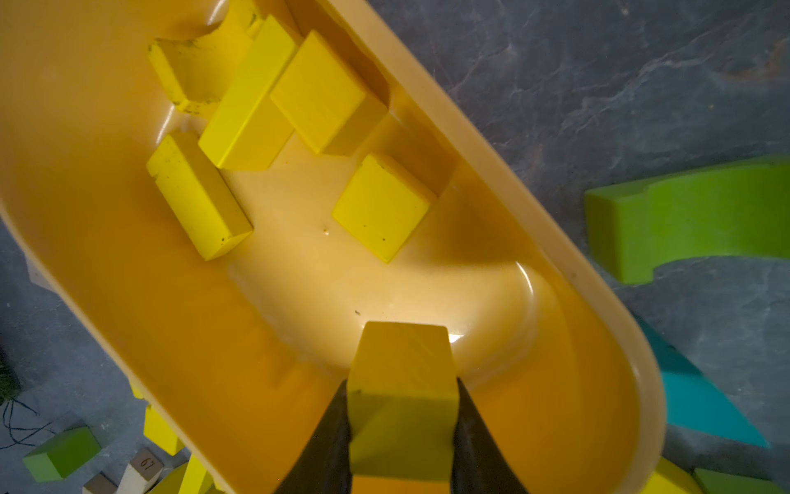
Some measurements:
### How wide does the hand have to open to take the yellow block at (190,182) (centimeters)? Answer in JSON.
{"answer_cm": 3.4}

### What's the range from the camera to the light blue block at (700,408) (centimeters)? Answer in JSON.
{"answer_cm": 9.1}

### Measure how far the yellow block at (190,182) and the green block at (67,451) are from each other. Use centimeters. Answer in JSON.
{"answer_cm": 32.5}

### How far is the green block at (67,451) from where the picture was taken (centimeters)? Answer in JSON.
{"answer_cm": 26.8}

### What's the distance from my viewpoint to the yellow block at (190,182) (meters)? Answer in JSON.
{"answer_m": 0.147}

